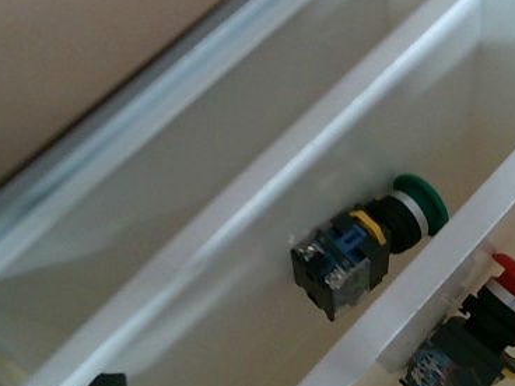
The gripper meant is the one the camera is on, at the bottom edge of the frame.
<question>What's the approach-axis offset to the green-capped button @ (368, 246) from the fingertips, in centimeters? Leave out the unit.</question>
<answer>8.8</answer>
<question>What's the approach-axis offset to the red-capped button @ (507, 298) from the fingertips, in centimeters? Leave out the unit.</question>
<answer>6.3</answer>
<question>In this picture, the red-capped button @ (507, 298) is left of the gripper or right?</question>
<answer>right</answer>
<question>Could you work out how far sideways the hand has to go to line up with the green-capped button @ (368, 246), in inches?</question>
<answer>1.2 right</answer>
